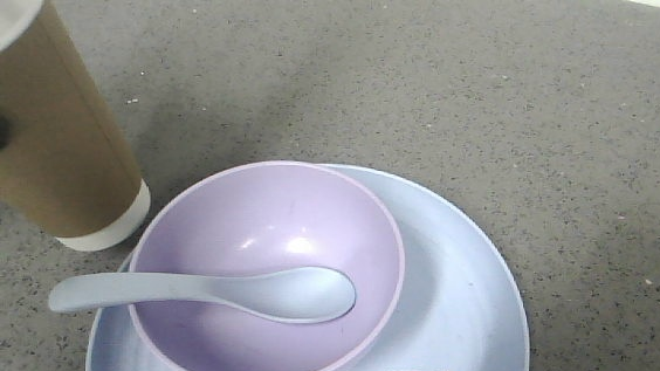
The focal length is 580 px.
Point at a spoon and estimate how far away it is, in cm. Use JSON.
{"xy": [300, 295], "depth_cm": 33.2}
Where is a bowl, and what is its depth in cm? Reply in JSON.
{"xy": [263, 217], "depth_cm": 33.8}
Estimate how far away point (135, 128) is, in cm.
42.4
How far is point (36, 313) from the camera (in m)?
0.339
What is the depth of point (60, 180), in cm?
27.6
